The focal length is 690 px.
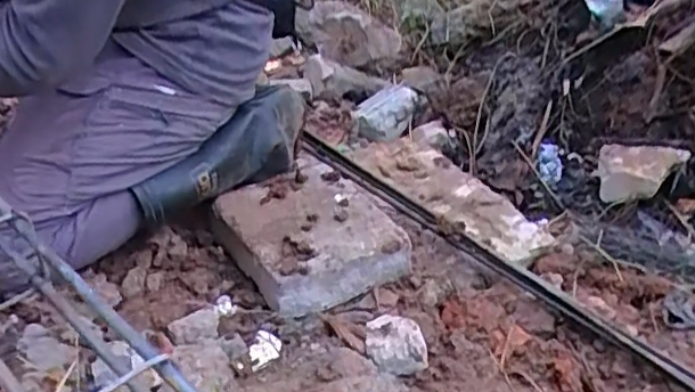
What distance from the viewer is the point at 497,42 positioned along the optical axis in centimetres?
169.1

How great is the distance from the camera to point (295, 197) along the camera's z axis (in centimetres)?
102.0

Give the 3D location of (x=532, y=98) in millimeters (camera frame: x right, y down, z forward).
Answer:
(381, -201, 1418)

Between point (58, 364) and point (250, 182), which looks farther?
point (250, 182)

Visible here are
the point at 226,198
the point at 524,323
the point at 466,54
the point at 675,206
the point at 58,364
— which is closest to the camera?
the point at 58,364

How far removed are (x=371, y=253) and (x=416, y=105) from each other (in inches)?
29.52

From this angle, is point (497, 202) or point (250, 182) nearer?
point (250, 182)

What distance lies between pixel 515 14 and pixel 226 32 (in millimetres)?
947

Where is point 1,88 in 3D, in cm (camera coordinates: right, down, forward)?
(-35.7, -11.1, 71.1)

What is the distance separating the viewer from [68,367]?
29.80 inches

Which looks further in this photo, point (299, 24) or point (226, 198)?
point (299, 24)

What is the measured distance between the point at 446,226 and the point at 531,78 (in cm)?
59.4

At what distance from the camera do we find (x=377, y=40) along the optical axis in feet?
5.380

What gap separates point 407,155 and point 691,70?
1.787ft

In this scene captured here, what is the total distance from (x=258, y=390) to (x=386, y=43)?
1097 millimetres

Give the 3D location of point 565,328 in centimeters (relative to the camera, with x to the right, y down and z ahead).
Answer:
(28.9, 17.6, 91.3)

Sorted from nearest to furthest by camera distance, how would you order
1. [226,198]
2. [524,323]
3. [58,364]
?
[58,364] → [524,323] → [226,198]

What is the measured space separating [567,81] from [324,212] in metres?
0.686

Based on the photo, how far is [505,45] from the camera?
166.6cm

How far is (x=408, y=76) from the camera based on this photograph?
1.792 metres

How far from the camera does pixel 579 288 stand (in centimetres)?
99.5

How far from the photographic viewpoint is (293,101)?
1112mm

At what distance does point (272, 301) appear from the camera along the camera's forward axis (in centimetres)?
88.5
